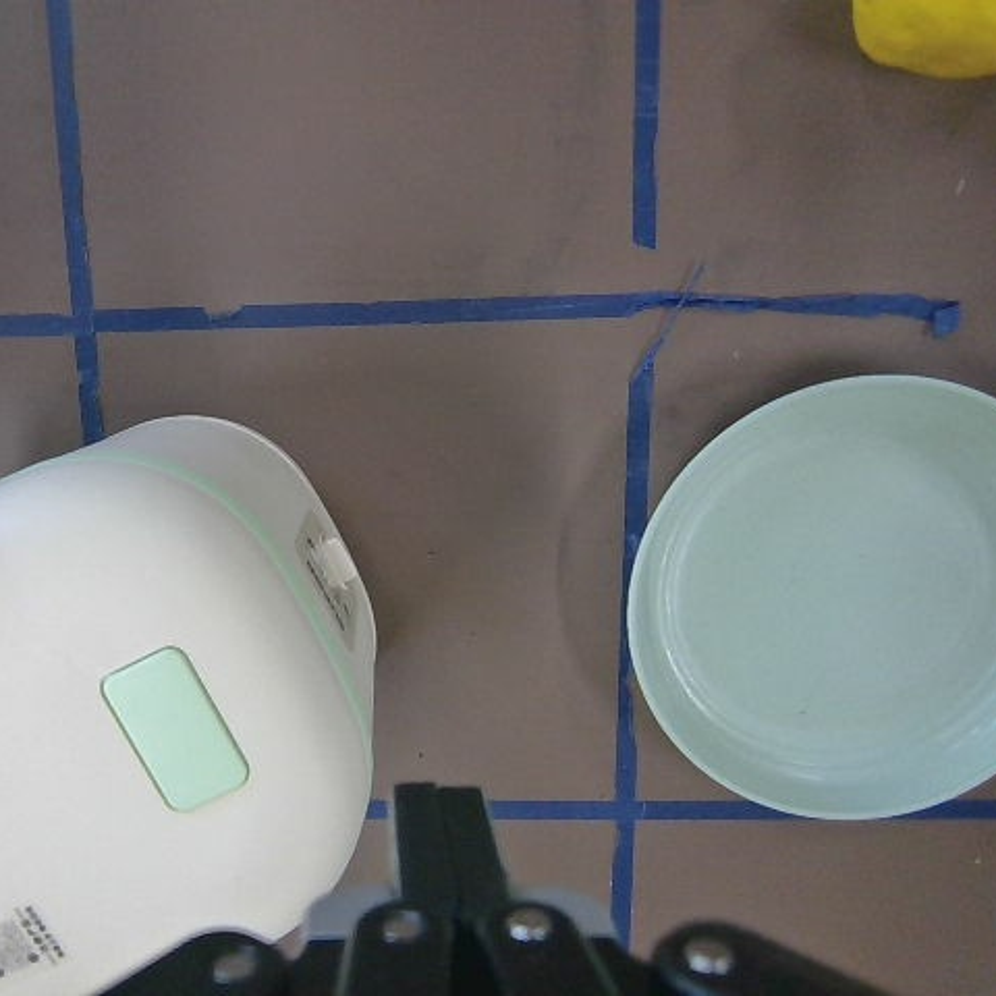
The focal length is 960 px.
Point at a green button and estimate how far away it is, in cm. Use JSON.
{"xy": [160, 704], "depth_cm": 26.0}
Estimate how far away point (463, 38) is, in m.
0.39
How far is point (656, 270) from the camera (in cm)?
40.6
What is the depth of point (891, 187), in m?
0.39
